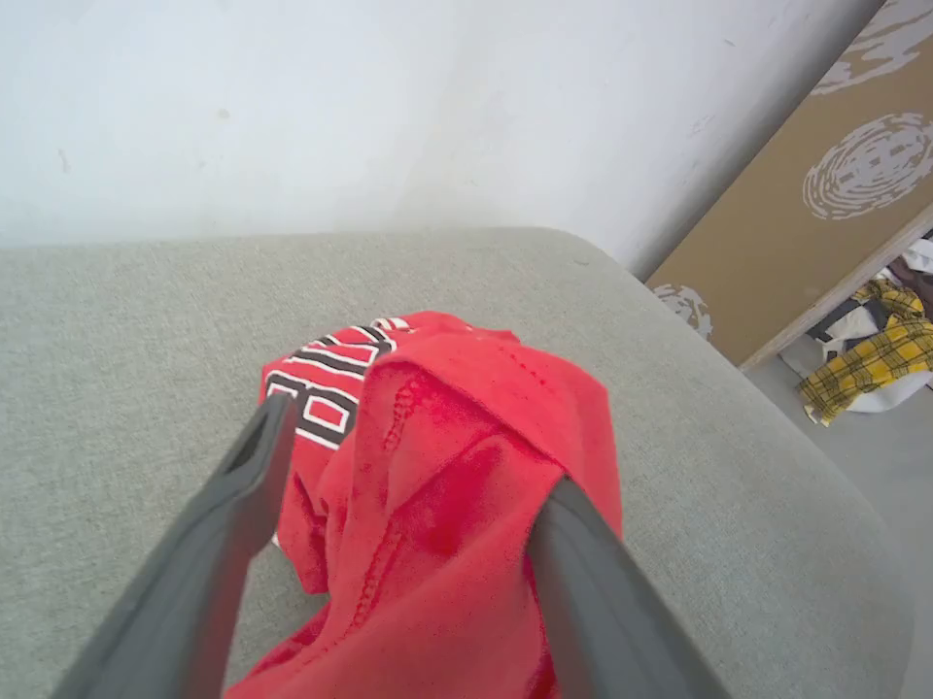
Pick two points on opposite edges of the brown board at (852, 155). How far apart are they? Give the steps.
True span ~ 26.1 cm
Opposite edges: (797, 108), (930, 222)
Span in the image = sqrt((930 - 797)**2 + (222 - 108)**2) = 175 px
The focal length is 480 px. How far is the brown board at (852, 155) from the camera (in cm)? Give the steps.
Distance = focal length * true span / span in the image = 480 * 26.1 / 175 = 71.6 cm
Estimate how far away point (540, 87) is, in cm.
54.5
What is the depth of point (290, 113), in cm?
43.3
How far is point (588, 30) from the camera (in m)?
0.513
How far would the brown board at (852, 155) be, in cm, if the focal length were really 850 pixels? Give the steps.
Distance = focal length * true span / span in the image = 850 * 26.1 / 175 = 126.8 cm
